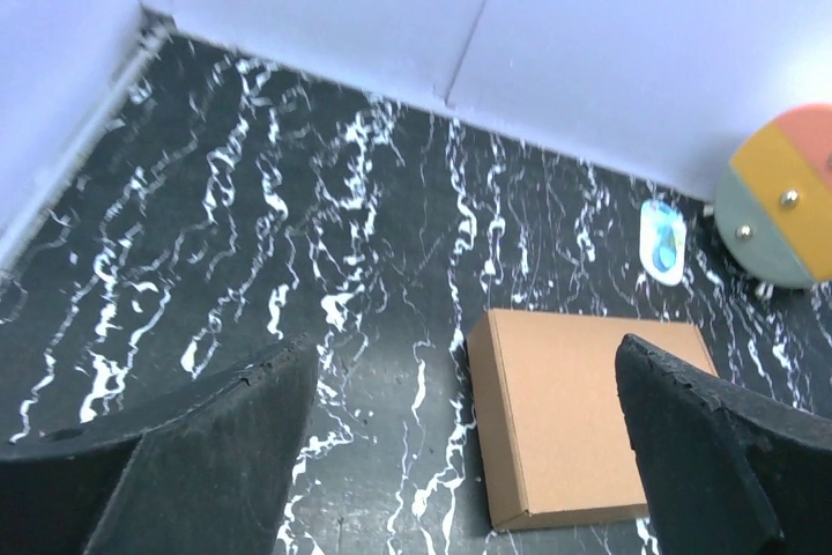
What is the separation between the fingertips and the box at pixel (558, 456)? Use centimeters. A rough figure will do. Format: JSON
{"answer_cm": 30}
